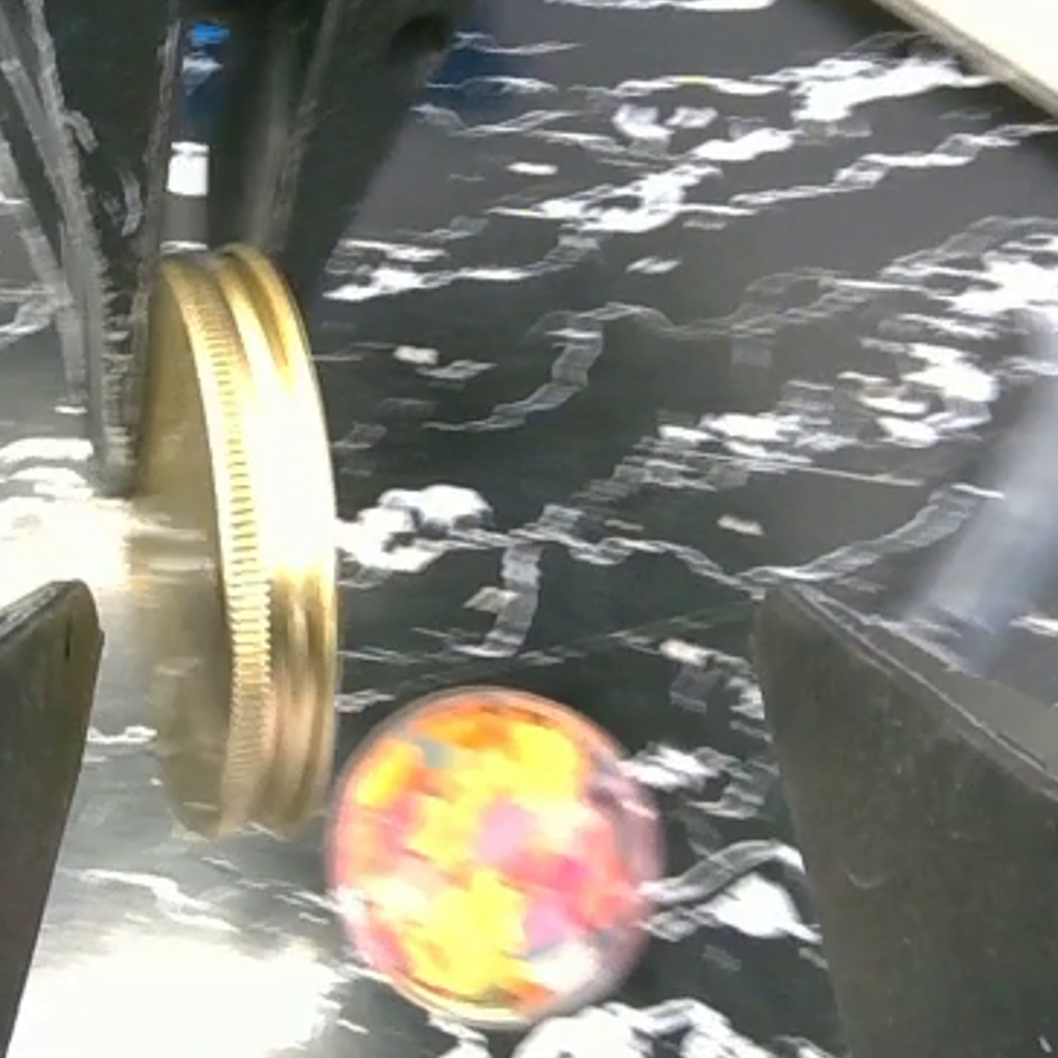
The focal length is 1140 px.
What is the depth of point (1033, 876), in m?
0.080
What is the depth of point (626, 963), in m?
0.338
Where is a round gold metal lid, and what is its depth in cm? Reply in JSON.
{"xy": [236, 547], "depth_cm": 12.6}
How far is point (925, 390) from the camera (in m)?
0.410
